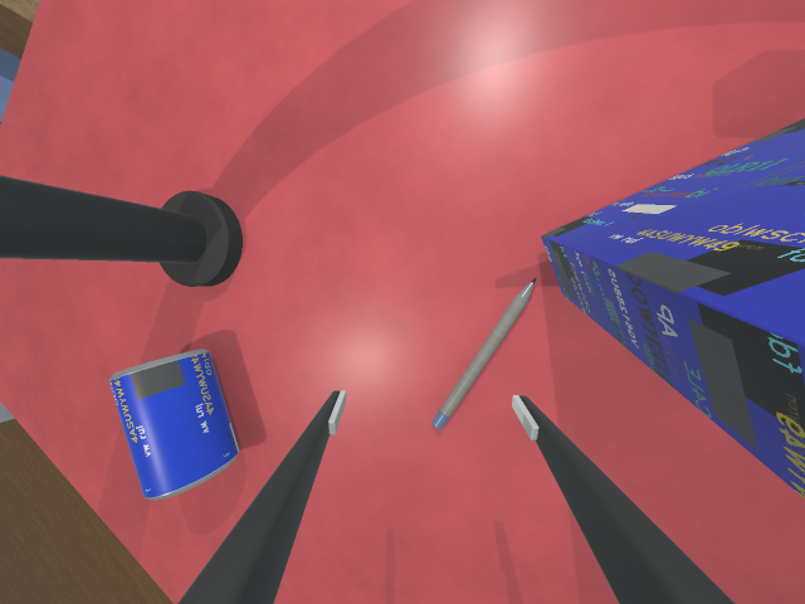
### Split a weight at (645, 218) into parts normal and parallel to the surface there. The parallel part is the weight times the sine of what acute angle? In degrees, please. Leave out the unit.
74

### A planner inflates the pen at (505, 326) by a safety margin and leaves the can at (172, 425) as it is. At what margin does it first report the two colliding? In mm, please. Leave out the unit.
187

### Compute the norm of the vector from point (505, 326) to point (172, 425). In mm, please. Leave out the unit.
278

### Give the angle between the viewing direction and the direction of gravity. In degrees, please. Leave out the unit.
15

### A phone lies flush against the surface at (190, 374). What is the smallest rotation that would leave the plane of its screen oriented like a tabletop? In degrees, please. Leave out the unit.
80

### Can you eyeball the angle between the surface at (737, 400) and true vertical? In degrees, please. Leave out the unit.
0

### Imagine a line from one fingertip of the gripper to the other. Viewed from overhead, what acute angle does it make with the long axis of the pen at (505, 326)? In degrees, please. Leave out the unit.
60

